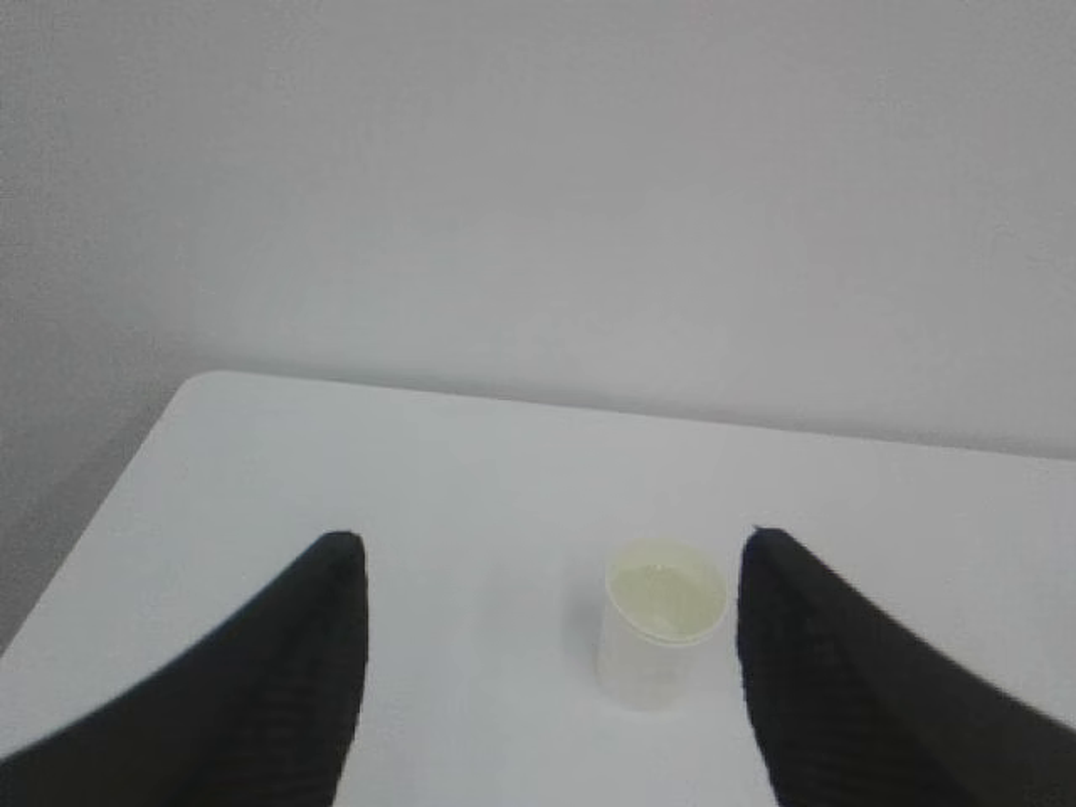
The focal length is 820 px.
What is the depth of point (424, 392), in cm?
72.9
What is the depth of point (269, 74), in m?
0.57
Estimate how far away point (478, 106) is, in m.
0.58
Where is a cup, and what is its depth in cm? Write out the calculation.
Pixel: (666, 592)
Edge pixels: (654, 708), (671, 541)
Apparent size = √((671 - 654)² + (708 - 541)²) = 168 px
Real size ≈ 9.9 cm
Depth = focal length × real size / apparent size = 820 × 9.9 / 168 = 48.3 cm
